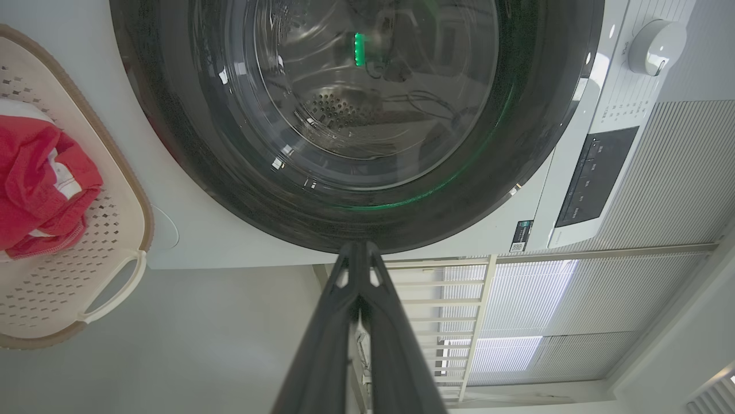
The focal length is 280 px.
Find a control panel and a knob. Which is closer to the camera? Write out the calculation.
Control panel: at (597, 173), depth ≈ 38.1 cm
Knob: at (654, 46), depth ≈ 27.5 cm
Compare the depths: 27.5 < 38.1
Answer: knob
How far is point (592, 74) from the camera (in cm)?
30.1
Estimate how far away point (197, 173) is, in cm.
34.0
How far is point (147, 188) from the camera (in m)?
0.399
